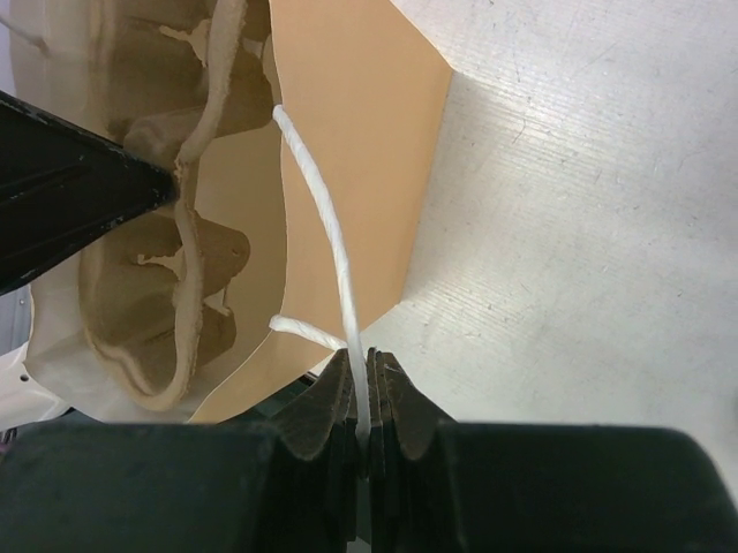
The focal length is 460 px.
the spot at (20, 111) vs the spot at (388, 287) nearer = The spot at (20, 111).
viewer distance to the spot at (408, 331) = 42.3 cm.
the spot at (453, 302) vs the spot at (593, 195) nearer camera = The spot at (593, 195).
